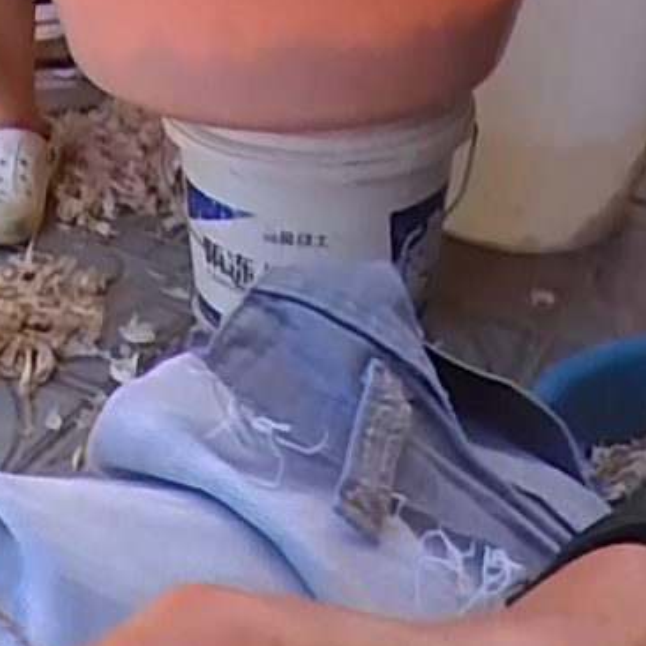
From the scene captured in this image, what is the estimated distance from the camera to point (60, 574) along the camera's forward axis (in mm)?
210

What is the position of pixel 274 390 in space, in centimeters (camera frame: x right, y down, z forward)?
(-1.3, 1.8, 27.0)

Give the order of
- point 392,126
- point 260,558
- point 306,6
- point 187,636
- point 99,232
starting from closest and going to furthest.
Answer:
point 187,636, point 260,558, point 306,6, point 392,126, point 99,232

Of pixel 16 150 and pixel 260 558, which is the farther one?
pixel 16 150

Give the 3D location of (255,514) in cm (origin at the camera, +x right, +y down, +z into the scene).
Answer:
(-1.6, 4.4, 23.8)

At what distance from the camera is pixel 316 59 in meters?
0.673

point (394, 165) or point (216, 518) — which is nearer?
point (216, 518)

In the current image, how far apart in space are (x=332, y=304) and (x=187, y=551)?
0.093 meters

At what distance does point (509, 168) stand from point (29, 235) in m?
0.481

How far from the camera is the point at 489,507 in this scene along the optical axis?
0.274 meters

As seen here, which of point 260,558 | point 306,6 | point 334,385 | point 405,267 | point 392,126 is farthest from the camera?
point 405,267

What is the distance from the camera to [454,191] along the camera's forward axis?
840 millimetres

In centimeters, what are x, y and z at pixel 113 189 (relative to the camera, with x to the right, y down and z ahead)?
(-22.9, -14.6, 111.9)

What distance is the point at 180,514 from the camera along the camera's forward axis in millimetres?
236

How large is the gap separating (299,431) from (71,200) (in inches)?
34.84

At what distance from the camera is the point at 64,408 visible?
2.881ft

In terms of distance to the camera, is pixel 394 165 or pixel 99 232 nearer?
pixel 394 165

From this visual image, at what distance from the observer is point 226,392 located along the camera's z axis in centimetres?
26.4

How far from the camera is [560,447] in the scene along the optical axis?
33.2cm

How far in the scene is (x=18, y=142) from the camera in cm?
108.2

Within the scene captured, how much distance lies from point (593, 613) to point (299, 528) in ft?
0.232

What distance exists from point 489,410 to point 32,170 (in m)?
0.862

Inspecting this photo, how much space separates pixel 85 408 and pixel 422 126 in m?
0.367
